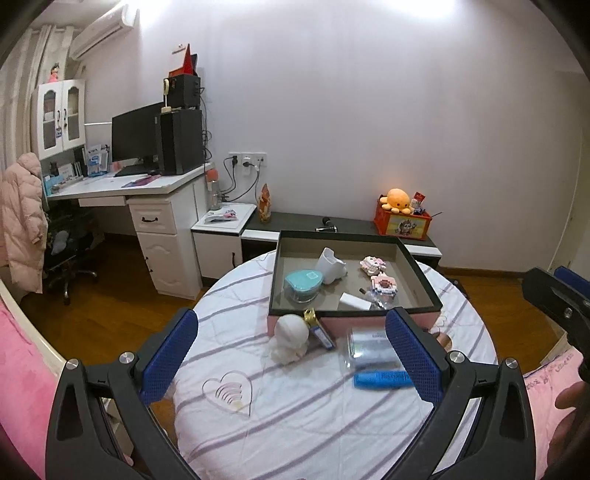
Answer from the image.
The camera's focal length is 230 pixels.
As the crow flies, the pink-and-white toy @ (371, 265) to the teal dish @ (302, 285) is seven inches.
Given the teal dish and the pink-and-white toy @ (371, 265), the farther one from the lens is the pink-and-white toy.
